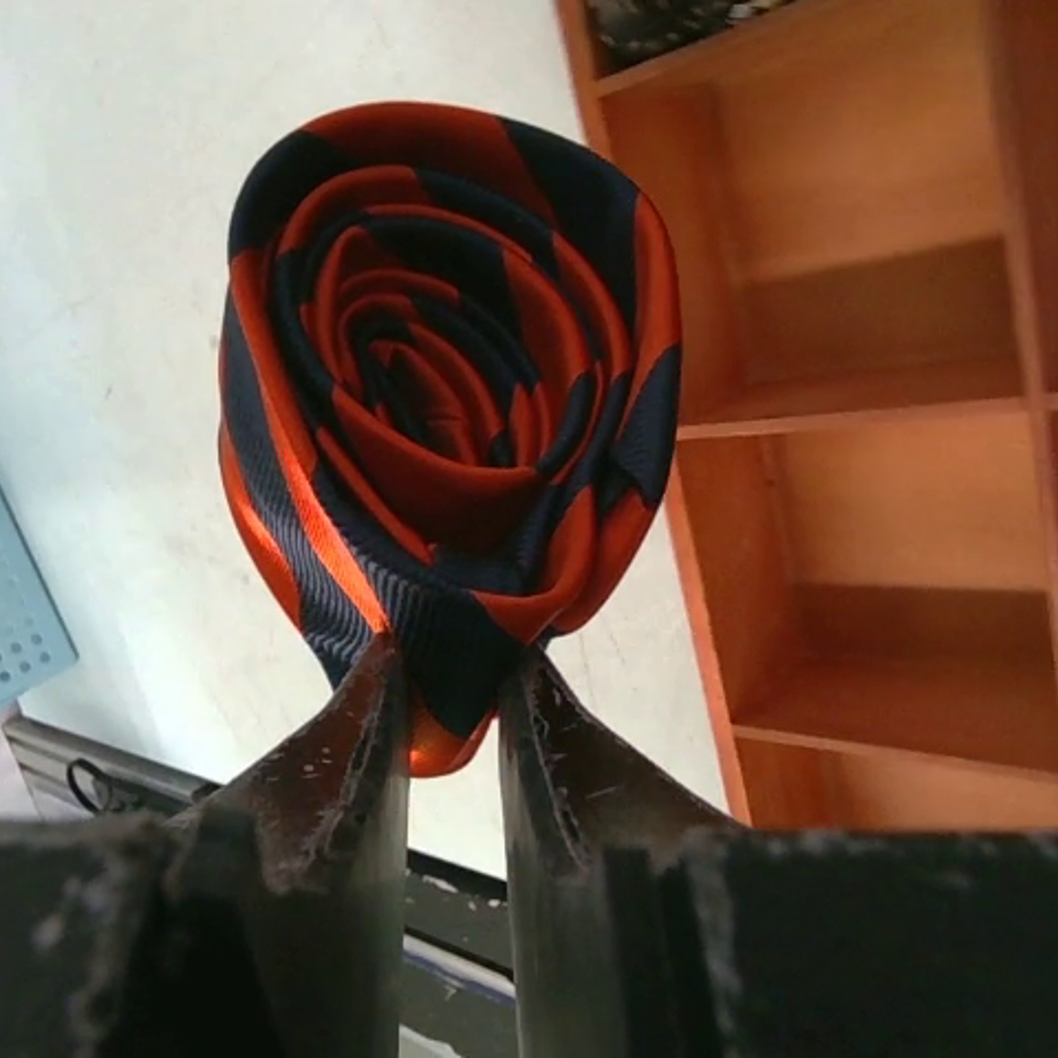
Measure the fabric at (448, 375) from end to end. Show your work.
Physical size: about 10.1 cm
Opposite edges: (416, 774), (470, 111)
Apparent size = sqrt((470 - 416)^2 + (774 - 111)^2) = 665 px
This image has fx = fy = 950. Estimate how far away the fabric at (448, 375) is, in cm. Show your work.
Depth = focal length * physical size / apparent size = 950 * 10.1 / 665 = 14.4 cm
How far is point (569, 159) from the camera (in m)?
0.147
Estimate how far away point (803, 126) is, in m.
0.232
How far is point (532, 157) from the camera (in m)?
0.149
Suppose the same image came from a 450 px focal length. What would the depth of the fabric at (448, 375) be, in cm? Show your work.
Depth = focal length * physical size / apparent size = 450 * 10.1 / 665 = 6.8 cm
